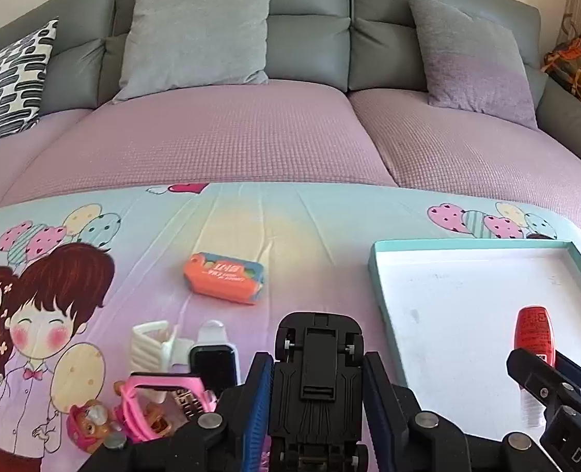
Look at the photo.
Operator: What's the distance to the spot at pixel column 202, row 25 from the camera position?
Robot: 65.6 cm.
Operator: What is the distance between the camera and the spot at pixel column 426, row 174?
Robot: 48.3 cm.
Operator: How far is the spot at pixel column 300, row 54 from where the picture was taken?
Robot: 79.3 cm.
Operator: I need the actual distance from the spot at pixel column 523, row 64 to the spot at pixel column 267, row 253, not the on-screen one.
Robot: 121.2 cm.
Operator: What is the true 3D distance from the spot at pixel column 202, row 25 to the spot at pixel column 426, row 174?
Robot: 64.9 cm.
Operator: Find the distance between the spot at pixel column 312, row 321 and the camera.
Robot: 11.9 cm.
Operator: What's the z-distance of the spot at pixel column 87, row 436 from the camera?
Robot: 14.7 cm.
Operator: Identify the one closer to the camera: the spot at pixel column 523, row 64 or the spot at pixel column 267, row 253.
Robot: The spot at pixel column 267, row 253.
